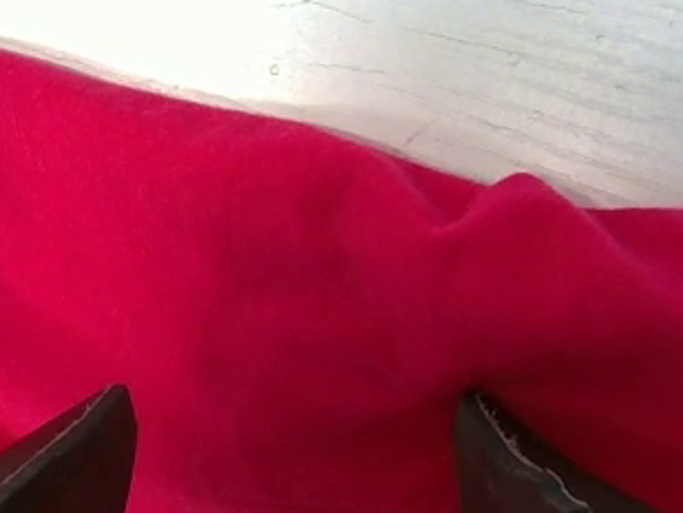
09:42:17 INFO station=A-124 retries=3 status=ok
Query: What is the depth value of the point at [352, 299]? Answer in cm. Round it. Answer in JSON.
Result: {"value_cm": 15}
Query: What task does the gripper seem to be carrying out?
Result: It seems to be handling a piece of fabric on a table, perhaps to grasp or fold it.
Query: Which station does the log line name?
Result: The log line names station A-124.
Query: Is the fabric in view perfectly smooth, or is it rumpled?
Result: Rumpled, with soft folds
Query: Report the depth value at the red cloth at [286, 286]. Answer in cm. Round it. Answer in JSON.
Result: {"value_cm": 16}
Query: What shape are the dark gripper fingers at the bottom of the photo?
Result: Long and narrow with rounded tips
